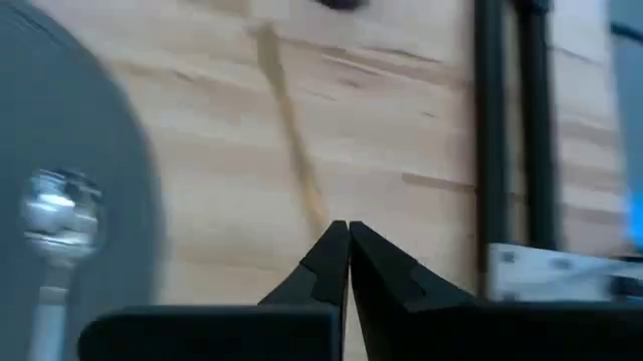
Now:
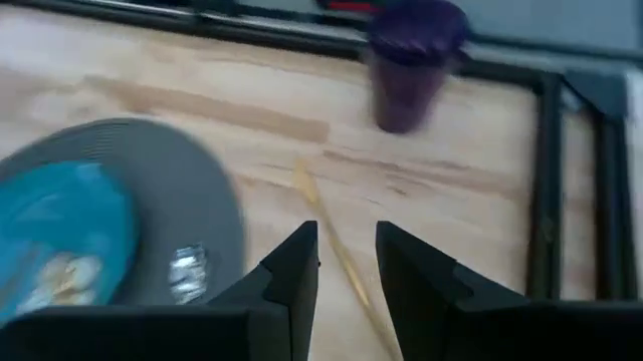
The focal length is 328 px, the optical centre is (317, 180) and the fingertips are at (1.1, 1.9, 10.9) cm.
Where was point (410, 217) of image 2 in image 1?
[365, 113]
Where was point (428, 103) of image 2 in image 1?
out of view
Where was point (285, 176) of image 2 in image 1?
[197, 62]
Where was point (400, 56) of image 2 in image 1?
out of view
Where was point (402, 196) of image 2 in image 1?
[354, 88]
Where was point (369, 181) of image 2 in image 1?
[315, 69]
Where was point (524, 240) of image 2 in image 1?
[474, 132]
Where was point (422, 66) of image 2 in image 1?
out of view
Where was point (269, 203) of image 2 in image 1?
[183, 102]
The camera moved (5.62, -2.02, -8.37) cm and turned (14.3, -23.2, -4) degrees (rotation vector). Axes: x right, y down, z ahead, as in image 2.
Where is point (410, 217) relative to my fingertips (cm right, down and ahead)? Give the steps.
In image 1: (365, 113)
Lens distortion: small
Without the rotation = (365, 113) rotated by (-14.3, 23.2, 4) degrees = (519, 202)
Parallax in x = 519 − 410 = 109 px
Pixels from centre = 519 − 317 = 202 px
Depth = (focal length × move right − pixels from centre × move ahead) ÷ parallax = (328 × 5.62 − 202 × (-8.37)) ÷ 109 = (1843.36 − (-1690.74)) ÷ 109 = 3534.1 ÷ 109 = 32.4 cm
Right of the camera = (x − centre x) × depth ÷ focal length = (410 − 317) × 32.4 ÷ 328 = 9.2 cm
Down from the camera = (y − centre y) × depth ÷ focal length = (217 − 180) × 32.4 ÷ 328 = 3.7 cm
From the fingertips = (right, down, depth) − fingertips = (9.2, 3.7, 32.4) − (1.1, 1.9, 10.9) = (8.1, 1.8, 21.5) cm
Would closing now pinch that exact spot? no
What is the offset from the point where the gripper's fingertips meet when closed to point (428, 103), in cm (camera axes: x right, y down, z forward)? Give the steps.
In image 1: out of view, so can't triangulate
Depth by eye ≈ 31.2 cm
Right of the camera = (x − centre x) × depth ÷ focal length = (428 − 317) × 31.2 ÷ 328 = 10.6 cm
Down from the camera = (y − centre y) × depth ÷ focal length = (103 − 180) × 31.2 ÷ 328 = -7.3 cm
From the fingertips = (right, down, depth) − fingertips = (10.6, -7.3, 31.2) − (1.1, 1.9, 10.9) = (9.5, -9.2, 20.3) cm
Would closing now pinch that exact spot? no
